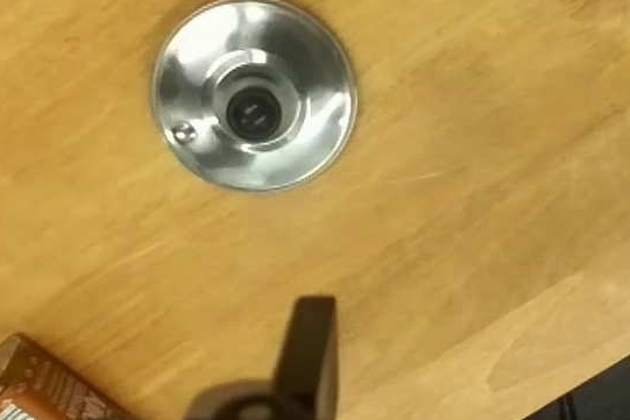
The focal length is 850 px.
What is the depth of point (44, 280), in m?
0.44
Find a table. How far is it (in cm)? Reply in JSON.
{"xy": [486, 205], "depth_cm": 45.6}
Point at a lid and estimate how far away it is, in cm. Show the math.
Pixel: (264, 68)
Opposite edges: (151, 94), (356, 94)
Apparent span = 356 - 151 = 205 px
Physical span: about 9.5 cm
Depth = focal length * physical span / apparent span = 850 * 9.5 / 205 = 39.4 cm
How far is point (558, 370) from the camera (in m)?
0.51
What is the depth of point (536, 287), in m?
0.48
